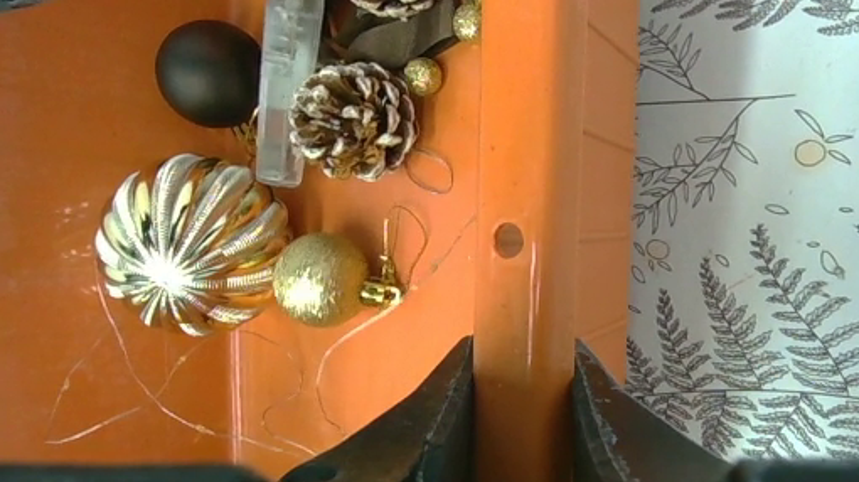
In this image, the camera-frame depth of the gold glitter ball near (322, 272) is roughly 24.6 cm.
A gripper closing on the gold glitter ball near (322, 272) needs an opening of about 3.3 cm.
